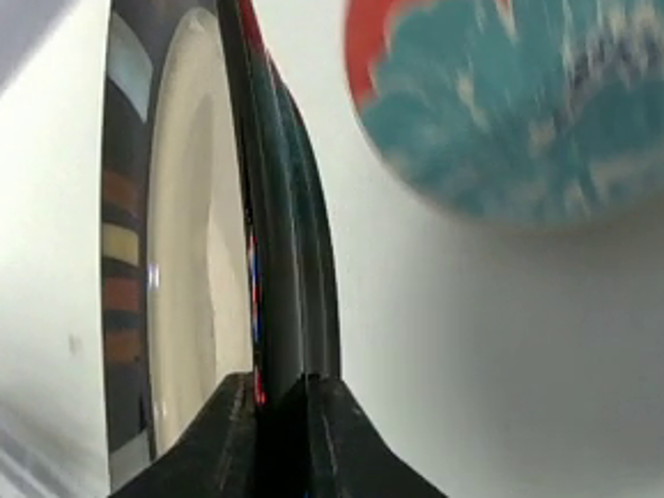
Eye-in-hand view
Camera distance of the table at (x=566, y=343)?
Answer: About 33.6 cm
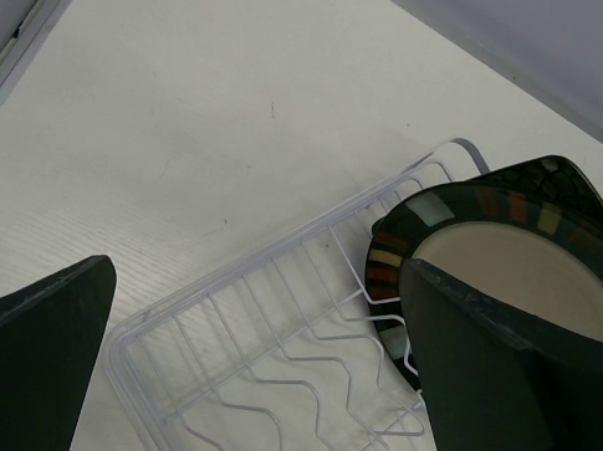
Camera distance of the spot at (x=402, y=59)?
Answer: About 51.4 cm
